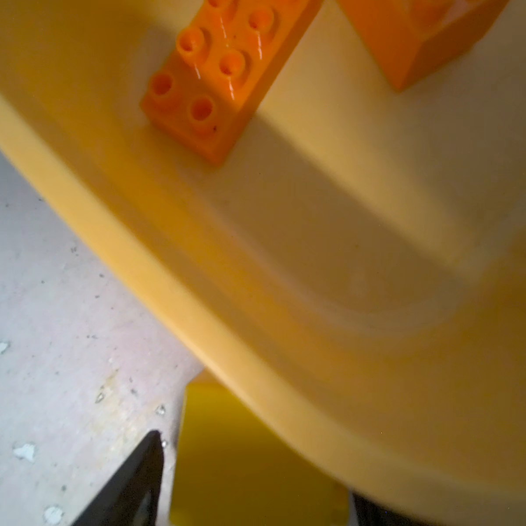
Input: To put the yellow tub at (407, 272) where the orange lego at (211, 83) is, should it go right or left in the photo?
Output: Left.
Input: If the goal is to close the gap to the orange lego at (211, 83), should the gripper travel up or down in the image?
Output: Up.
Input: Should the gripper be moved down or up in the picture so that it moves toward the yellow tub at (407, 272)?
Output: Up.
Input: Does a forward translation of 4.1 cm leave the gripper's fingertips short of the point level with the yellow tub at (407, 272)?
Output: No.
